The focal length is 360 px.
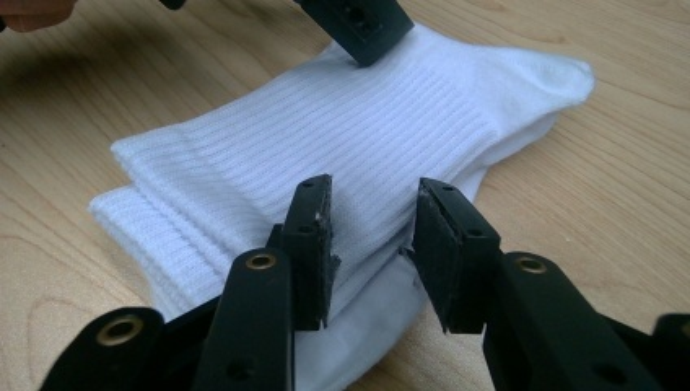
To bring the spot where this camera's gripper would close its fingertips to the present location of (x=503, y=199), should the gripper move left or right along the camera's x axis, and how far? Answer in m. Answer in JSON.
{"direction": "right", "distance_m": 0.048}

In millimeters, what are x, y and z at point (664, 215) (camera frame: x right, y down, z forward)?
(114, 7, 125)

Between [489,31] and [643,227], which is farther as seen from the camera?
[489,31]

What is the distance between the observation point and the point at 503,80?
111 millimetres

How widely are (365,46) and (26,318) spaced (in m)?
0.130

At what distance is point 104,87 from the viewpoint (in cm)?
14.5

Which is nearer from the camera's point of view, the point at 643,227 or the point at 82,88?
the point at 643,227

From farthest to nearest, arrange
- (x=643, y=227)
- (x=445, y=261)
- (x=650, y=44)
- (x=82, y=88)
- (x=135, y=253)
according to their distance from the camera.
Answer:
(x=650, y=44) → (x=82, y=88) → (x=643, y=227) → (x=135, y=253) → (x=445, y=261)

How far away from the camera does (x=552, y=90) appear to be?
4.22 inches

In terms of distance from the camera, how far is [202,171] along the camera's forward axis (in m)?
0.104

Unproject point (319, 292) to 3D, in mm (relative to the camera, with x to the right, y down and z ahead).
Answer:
(-5, 20, 72)

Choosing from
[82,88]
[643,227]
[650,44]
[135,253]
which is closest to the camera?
[135,253]

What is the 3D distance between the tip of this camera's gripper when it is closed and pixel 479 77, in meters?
0.057

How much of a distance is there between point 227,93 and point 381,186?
0.084m

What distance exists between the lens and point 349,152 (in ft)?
0.354

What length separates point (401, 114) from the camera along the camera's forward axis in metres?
0.114

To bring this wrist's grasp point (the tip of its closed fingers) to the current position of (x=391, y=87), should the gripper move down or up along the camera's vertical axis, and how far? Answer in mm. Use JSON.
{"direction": "up", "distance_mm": 43}

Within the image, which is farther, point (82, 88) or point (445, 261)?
point (82, 88)

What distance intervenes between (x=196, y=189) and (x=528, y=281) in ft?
0.275

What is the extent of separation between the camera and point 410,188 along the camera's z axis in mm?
100

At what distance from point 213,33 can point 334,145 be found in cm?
9.8

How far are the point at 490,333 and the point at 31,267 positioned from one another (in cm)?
13.2

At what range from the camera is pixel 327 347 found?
3.33 inches

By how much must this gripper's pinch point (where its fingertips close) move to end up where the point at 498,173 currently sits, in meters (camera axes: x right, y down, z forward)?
(0.048, -0.015, 0.019)

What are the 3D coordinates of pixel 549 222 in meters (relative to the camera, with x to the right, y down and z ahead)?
(0.071, 0.009, 0.122)

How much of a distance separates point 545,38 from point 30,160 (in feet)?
0.735

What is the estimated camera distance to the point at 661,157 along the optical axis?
13.7cm
